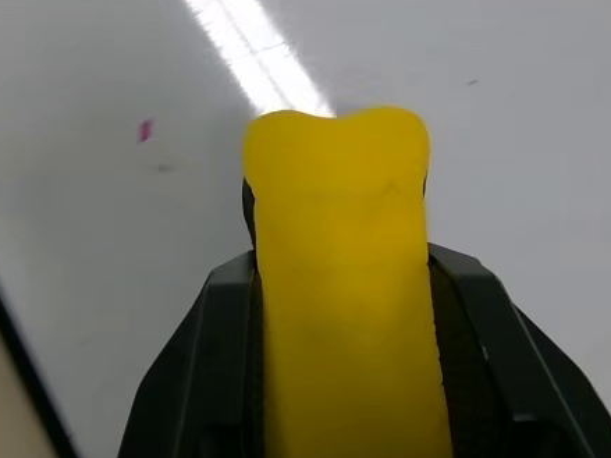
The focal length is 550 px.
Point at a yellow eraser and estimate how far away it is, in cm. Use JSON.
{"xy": [345, 305], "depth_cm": 8.0}
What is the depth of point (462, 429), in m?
0.07
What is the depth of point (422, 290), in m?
0.08
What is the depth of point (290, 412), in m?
0.08
